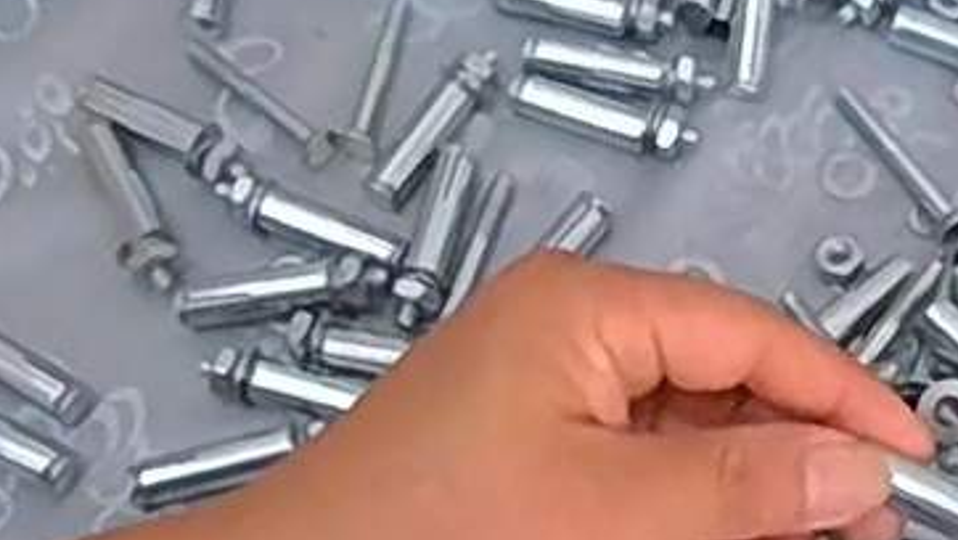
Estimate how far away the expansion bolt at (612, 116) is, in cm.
43.0
